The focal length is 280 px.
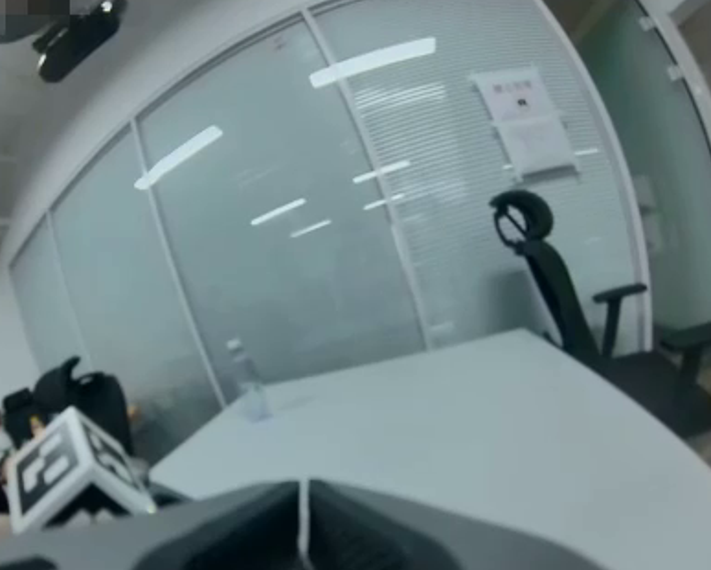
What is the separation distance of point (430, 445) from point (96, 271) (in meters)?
2.06

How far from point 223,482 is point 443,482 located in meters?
0.40

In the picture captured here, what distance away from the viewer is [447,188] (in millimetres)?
1121

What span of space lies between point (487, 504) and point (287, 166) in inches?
50.94

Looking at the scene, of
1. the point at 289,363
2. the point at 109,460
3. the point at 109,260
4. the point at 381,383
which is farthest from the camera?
the point at 109,260

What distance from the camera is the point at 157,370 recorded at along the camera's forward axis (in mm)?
1324

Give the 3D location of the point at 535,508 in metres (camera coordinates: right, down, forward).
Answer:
(0.215, 0.230, 0.225)

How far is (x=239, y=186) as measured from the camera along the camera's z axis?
1216 mm

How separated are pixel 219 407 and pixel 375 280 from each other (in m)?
1.07

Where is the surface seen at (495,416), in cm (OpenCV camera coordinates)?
(25.0, 21.4, 42.9)

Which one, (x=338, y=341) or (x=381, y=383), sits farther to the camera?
(x=338, y=341)

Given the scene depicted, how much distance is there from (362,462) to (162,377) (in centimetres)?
150.7

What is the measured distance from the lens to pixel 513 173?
1089mm

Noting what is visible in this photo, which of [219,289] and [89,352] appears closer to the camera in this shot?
[219,289]

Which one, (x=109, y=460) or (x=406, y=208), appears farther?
(x=406, y=208)

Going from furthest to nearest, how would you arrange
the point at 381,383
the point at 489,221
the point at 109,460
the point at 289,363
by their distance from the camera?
the point at 289,363, the point at 489,221, the point at 381,383, the point at 109,460

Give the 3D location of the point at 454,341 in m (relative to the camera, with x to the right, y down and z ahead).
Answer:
(0.420, 0.222, 1.140)

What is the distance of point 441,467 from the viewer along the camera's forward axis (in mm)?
339

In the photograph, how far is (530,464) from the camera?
29.6 centimetres

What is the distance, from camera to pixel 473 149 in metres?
1.10

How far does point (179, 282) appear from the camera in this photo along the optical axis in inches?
50.00

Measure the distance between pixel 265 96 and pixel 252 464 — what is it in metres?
1.47

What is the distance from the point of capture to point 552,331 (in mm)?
1085
